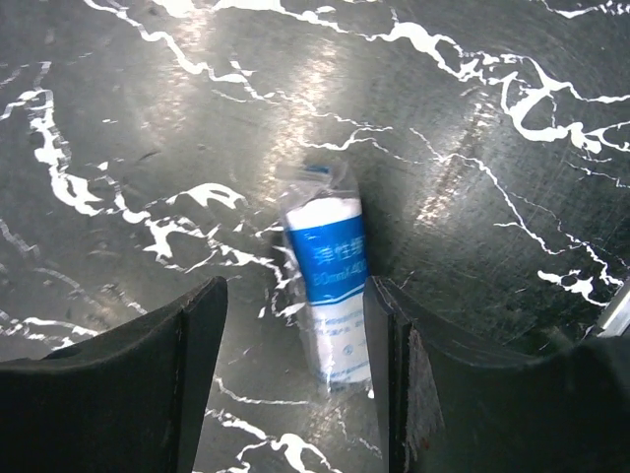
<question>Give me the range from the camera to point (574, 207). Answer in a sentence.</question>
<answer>The camera is 0.172 meters from point (574, 207).</answer>
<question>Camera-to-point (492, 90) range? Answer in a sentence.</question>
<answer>That's 0.164 meters.</answer>
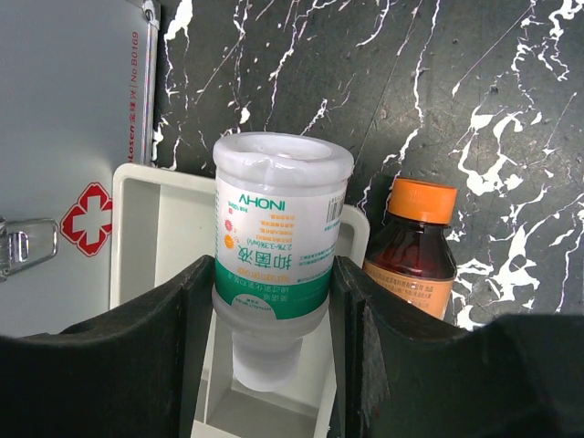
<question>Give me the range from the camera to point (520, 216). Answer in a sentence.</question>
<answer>The camera is 0.176 meters from point (520, 216).</answer>
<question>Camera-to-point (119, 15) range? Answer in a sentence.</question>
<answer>That's 0.184 meters.</answer>
